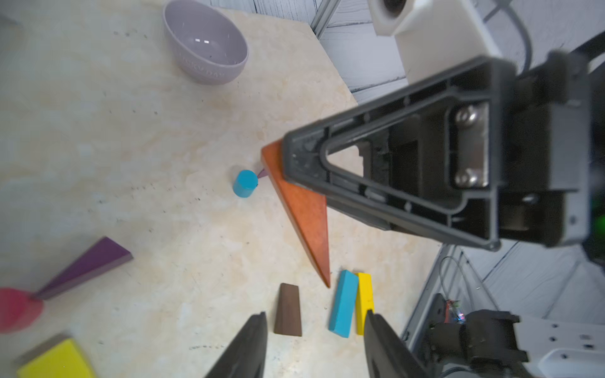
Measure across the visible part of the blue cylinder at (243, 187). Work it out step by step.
Actual span ≈ 3.8 cm
Edge pixels: (238, 196), (252, 172)
Apparent span = √((252 - 238)² + (196 - 172)²) = 28 px
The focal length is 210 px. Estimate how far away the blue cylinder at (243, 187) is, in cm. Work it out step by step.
Depth = focal length × actual span / apparent span = 210 × 3.8 / 28 = 28.5 cm
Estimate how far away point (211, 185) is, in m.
0.293
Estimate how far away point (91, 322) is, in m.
0.190
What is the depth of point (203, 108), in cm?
32.7
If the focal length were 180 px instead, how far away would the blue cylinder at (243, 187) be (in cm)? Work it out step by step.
Depth = focal length × actual span / apparent span = 180 × 3.8 / 28 = 24.4 cm
